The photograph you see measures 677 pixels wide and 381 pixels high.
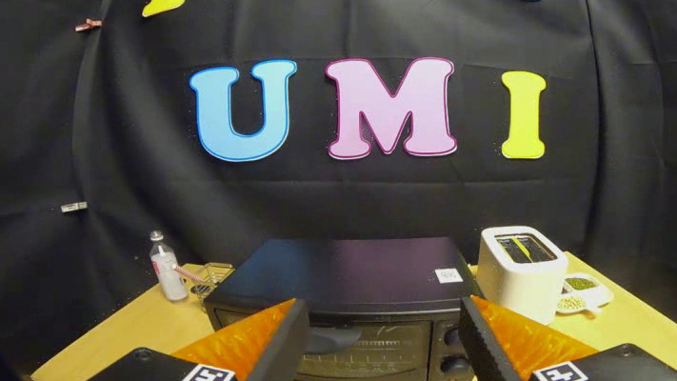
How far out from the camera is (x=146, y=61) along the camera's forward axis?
2.618 feet

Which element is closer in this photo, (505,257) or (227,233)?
(505,257)

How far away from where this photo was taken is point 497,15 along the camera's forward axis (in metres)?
0.747

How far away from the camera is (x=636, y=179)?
2.368 feet

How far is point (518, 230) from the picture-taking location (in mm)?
520

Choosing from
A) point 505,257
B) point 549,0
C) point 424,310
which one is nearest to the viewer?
point 424,310

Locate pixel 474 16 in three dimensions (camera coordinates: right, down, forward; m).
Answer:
(0.401, -0.617, 0.752)

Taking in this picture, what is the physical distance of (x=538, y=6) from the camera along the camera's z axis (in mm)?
729

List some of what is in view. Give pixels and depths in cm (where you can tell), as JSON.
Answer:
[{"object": "small white dish", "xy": [582, 293], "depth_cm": 44.2}, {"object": "small wire basket", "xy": [209, 278]}, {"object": "small clear bottle", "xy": [166, 269]}, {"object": "black toaster oven", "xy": [345, 314], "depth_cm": 28.9}, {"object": "white pop-up toaster", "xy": [523, 269], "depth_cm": 40.2}]

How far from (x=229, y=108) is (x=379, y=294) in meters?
0.737

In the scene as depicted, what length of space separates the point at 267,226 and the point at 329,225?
0.181 m

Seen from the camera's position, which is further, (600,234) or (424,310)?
(600,234)

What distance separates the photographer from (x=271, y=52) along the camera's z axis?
79.6 cm

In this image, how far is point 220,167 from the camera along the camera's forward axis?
85.7cm

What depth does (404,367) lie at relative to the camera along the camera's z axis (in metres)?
0.305

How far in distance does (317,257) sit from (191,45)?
83.1cm

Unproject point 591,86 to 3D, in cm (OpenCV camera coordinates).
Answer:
(88.4, -42.1, 77.3)

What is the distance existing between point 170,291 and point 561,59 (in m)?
1.359
